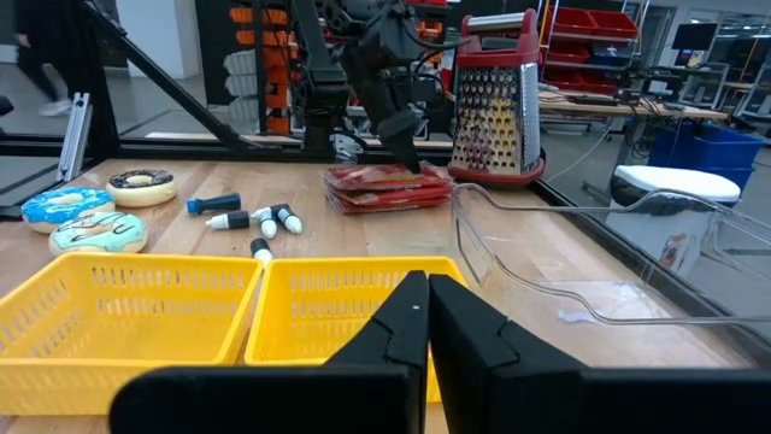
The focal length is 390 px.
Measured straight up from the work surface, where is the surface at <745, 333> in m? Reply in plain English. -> Its height is 0.022 metres.
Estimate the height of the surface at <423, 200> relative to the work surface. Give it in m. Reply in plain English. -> It's 0.015 metres up.
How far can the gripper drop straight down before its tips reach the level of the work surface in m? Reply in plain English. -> The tips are 0.175 metres up.
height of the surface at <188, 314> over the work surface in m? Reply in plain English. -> Its height is 0.016 metres.
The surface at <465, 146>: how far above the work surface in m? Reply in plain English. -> It's 0.060 metres up.
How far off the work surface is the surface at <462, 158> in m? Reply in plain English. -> It's 0.038 metres up.
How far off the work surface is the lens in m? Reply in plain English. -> It's 0.241 metres up.
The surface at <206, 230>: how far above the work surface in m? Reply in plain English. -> Its height is 0.000 metres.
